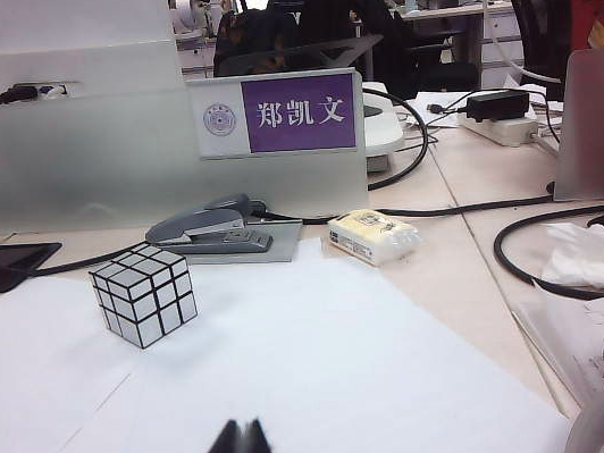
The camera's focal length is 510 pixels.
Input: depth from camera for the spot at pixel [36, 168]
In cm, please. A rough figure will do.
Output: 63
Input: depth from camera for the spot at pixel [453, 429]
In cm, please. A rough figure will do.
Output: 31
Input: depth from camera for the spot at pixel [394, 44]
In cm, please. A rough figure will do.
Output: 330
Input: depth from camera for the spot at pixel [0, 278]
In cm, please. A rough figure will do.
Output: 54
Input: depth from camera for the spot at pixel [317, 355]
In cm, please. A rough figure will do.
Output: 39
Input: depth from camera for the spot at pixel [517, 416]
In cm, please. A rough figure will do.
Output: 32
